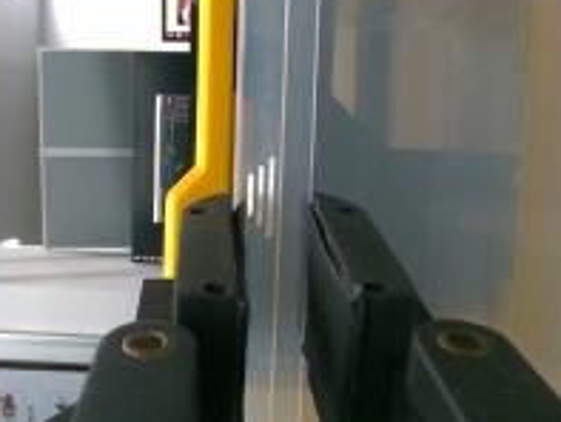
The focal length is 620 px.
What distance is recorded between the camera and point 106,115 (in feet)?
6.030

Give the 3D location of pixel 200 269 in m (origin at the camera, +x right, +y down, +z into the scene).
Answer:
(-0.011, 0.008, 0.086)

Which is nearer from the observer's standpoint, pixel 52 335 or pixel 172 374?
pixel 172 374

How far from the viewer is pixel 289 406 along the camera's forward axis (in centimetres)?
9.6

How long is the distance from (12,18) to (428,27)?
3.839m

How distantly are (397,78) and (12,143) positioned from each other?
3.623 m

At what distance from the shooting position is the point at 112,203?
188.0 cm

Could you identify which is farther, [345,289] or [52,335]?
[52,335]

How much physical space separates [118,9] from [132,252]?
264.0 centimetres

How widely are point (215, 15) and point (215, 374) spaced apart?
0.110 m

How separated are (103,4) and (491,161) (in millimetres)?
4128

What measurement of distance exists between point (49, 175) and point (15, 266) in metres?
0.375

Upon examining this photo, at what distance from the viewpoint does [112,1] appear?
3.894 metres

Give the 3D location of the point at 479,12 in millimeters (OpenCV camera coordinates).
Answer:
(51, -51, 167)

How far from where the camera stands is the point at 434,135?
0.171m

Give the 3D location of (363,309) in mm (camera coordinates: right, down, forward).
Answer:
(10, 12, 80)

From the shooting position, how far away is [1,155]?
3282 millimetres

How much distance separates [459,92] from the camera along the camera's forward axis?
0.170 metres

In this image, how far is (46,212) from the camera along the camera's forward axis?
1.894m

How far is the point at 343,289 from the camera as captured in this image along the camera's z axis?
0.276 feet

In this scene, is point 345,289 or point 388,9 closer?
point 345,289

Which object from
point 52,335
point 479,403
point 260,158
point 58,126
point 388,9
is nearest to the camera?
point 479,403

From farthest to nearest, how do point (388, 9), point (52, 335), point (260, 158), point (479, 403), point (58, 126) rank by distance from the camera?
point (58, 126) → point (52, 335) → point (388, 9) → point (260, 158) → point (479, 403)
